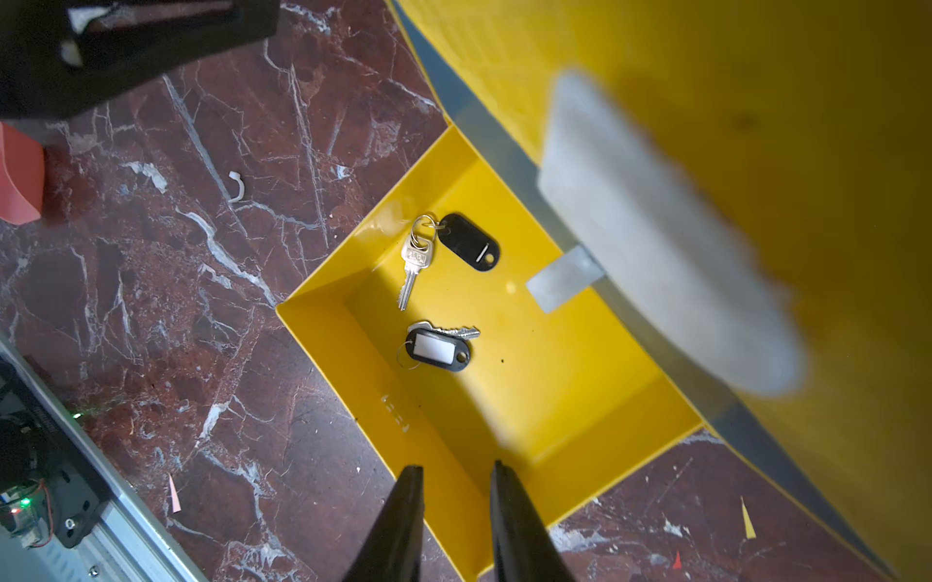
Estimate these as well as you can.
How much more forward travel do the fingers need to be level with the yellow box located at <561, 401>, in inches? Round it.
4 in

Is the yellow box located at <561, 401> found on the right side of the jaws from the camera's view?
yes

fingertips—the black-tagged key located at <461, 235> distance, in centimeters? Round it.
16 cm

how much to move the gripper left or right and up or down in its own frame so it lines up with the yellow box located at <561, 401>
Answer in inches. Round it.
3 in right, then 3 in down

